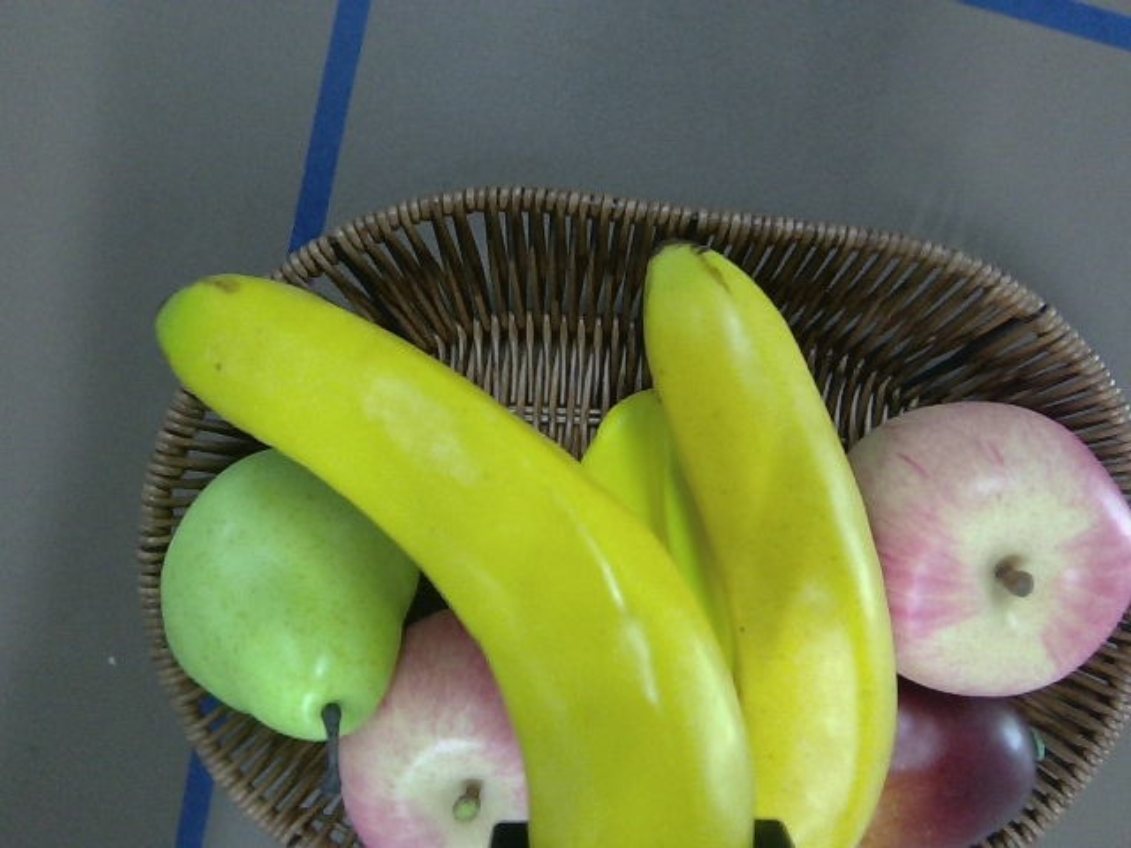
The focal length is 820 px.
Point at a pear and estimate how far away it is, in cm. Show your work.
Location: (265, 592)
Opposite edges: (178, 527), (391, 676)
Apparent span = sqrt((391 - 178)**2 + (676 - 527)**2) = 260 px
Physical span ~ 7.2 cm
Depth = focal length * physical span / apparent span = 820 * 7.2 / 260 = 22.7 cm
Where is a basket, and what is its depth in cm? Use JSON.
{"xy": [531, 230], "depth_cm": 24.6}
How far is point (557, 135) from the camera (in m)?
0.275
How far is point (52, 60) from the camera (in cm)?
26.8
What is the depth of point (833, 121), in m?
0.277
